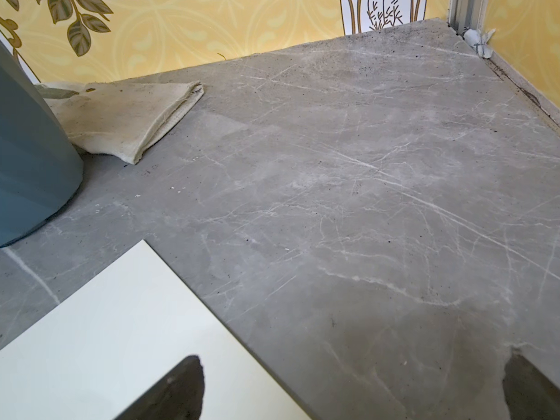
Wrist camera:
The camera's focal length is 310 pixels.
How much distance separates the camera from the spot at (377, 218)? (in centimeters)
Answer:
21.3 centimeters
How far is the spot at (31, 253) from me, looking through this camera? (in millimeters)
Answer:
280 millimeters
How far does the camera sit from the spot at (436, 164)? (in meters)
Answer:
0.230 meters
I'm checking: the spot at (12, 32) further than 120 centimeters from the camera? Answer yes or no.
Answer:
no
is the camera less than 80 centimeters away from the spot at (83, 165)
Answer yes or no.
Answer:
yes
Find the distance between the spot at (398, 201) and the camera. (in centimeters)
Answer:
21.7 centimeters
